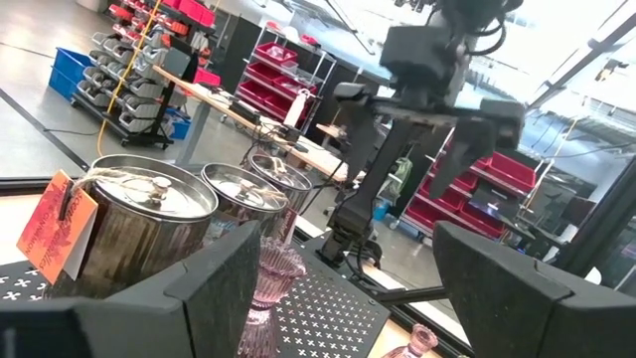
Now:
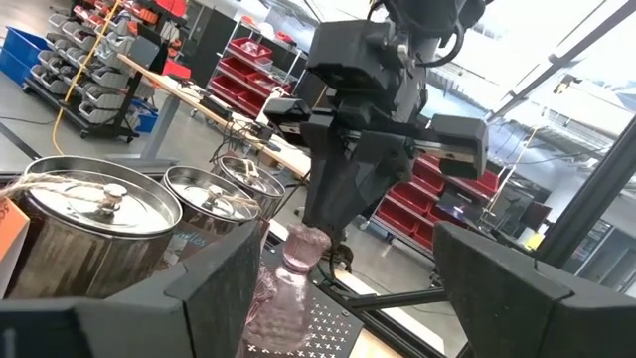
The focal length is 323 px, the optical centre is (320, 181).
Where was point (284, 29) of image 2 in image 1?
[308, 31]
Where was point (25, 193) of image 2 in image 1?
[93, 184]
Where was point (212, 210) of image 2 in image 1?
[244, 201]
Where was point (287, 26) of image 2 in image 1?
[311, 28]
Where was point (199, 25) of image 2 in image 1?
[226, 33]
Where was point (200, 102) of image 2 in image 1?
[229, 108]
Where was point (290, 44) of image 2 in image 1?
[315, 46]
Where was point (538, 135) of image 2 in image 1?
[578, 126]
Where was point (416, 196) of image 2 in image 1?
[447, 193]
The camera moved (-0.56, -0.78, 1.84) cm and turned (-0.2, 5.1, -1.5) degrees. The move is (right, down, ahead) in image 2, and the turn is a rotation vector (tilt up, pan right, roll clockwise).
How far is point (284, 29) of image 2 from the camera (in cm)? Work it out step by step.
Match in image 1: (308, 31)
Lens distortion: small
Without the rotation = (308, 31) rotated by (0.2, -5.1, 1.5) degrees = (283, 28)
Parallax in x = 283 - 284 = -1 px, too small to triangulate
Depth ~ 460.4 cm
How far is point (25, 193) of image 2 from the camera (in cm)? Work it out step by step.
Match in image 1: (93, 184)
Lens distortion: small
Without the rotation = (93, 184) rotated by (0.2, -5.1, 1.5) degrees = (47, 176)
Parallax in x = 47 - 25 = 22 px
Pixels from centre = 47 - 320 = -273 px
Depth = (focal length * move right - pixels from centre * move ahead) / parallax = (323 * (-0.56) - (-273) * 1.84) / 22 = (-180.88 - (-502.32)) / 22 = 321.44 / 22 = 14.6 cm
